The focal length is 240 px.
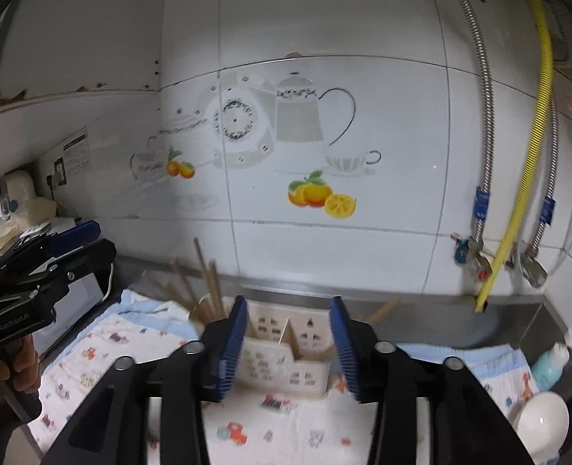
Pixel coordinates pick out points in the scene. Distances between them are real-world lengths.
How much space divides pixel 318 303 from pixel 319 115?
285 mm

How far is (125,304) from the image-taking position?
49.6 cm

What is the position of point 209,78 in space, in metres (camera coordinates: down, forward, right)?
(-0.240, 0.307, -0.117)

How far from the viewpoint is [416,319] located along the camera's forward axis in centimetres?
35.3

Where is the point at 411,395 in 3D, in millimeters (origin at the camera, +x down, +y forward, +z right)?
(45, 50, 35)

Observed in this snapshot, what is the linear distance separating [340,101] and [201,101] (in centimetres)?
21.2

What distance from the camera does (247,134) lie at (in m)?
0.332

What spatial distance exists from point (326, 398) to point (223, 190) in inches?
14.55

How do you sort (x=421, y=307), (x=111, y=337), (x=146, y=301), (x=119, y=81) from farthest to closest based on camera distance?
(x=146, y=301), (x=111, y=337), (x=421, y=307), (x=119, y=81)

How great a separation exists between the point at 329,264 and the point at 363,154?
0.179m

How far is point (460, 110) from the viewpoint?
235mm

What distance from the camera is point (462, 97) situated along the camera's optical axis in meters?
0.226

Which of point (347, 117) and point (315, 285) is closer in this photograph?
point (347, 117)

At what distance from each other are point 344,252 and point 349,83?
0.813 feet

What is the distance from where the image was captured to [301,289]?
1.323ft

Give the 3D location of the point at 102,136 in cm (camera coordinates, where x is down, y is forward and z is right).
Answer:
(-22.3, 40.1, -41.6)

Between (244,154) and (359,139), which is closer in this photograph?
(359,139)

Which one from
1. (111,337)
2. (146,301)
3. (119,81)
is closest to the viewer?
(119,81)

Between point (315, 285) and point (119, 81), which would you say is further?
point (315, 285)

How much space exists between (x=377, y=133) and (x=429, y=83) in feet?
0.357

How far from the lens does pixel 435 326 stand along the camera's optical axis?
0.348 m

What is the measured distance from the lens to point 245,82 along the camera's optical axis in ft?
0.985

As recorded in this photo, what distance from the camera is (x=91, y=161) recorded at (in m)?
0.438
